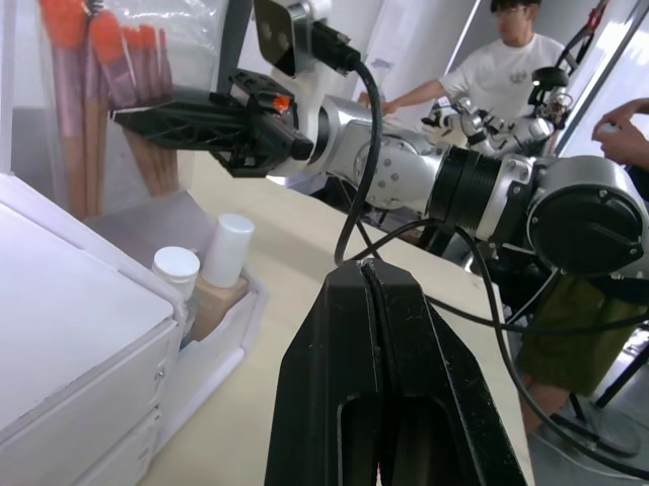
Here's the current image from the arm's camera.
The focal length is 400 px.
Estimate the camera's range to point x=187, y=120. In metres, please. Approx. 0.219m
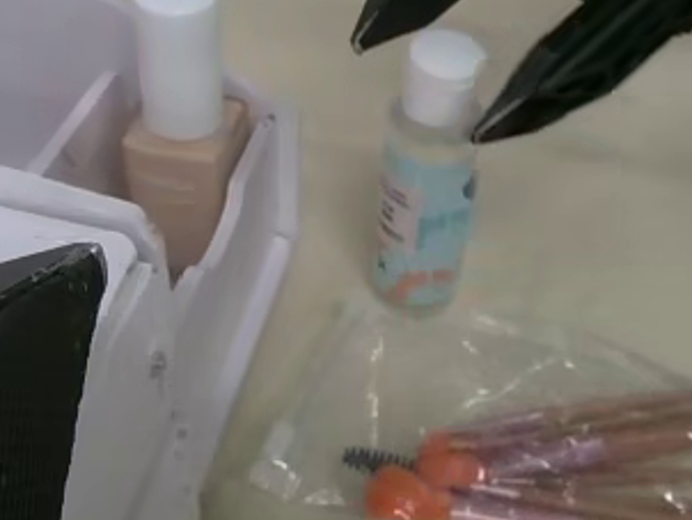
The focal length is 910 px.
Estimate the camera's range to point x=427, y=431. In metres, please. Approx. 0.292m
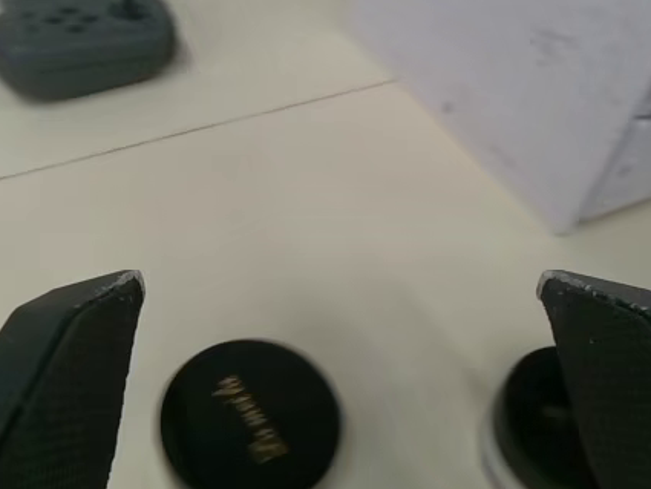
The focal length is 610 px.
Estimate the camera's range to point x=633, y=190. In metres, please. Approx. 0.261m
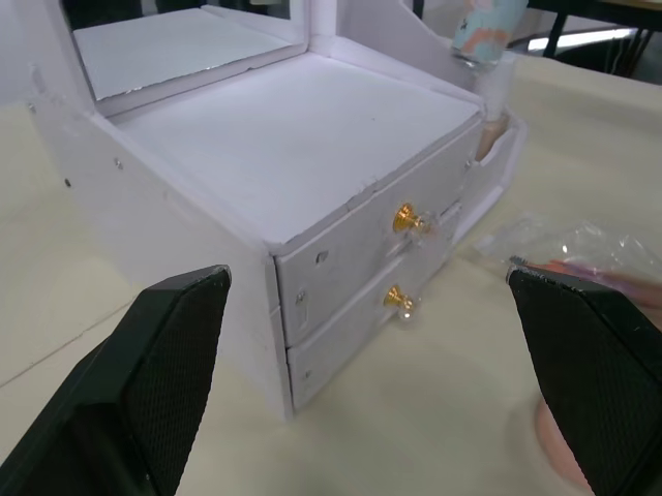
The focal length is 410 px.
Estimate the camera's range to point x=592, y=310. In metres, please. Approx. 0.070m
